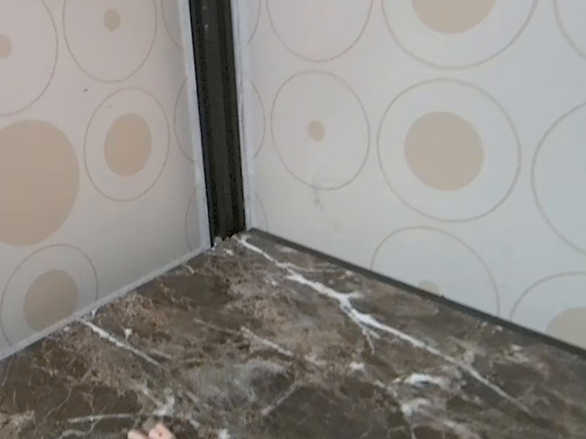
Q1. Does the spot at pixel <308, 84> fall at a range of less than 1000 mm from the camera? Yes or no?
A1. Yes.

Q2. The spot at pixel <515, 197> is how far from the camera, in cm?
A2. ~47.3 cm.

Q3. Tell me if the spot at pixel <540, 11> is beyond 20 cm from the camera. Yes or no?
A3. Yes.

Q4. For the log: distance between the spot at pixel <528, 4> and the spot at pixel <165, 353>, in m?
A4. ~0.323 m.

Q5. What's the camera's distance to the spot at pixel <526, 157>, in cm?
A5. ~45.9 cm.

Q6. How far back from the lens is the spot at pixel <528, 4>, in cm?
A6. ~42.5 cm.

